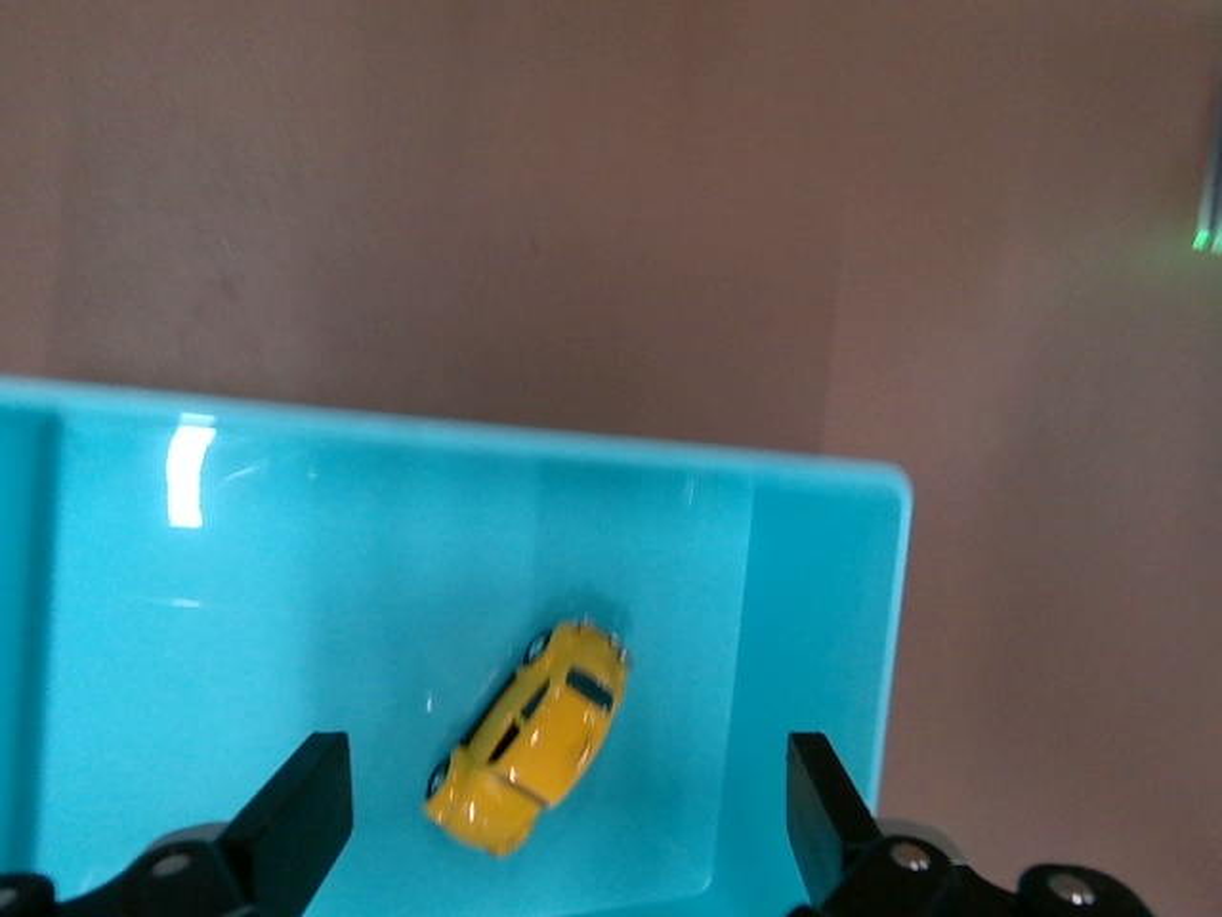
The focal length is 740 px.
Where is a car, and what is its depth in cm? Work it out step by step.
Position in the image: (529, 736)
Edge pixels: (459, 839), (616, 637)
Span in the image = sqrt((616 - 459)^2 + (839 - 637)^2) = 256 px
True span ≈ 10.3 cm
Distance = focal length * true span / span in the image = 740 * 10.3 / 256 = 29.8 cm
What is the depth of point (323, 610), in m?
0.301
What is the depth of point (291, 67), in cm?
28.4
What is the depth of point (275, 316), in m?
0.288
